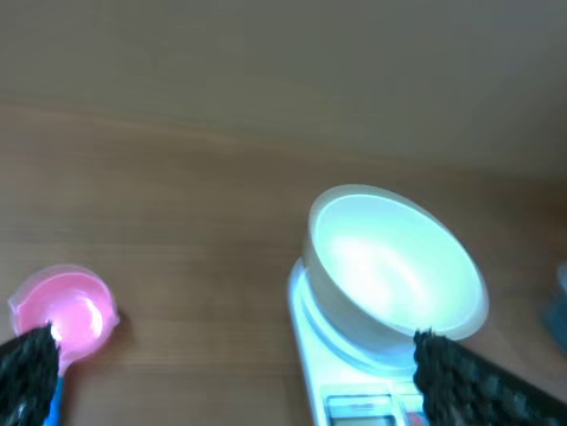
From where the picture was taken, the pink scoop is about 34 centimeters away.
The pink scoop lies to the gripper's left.
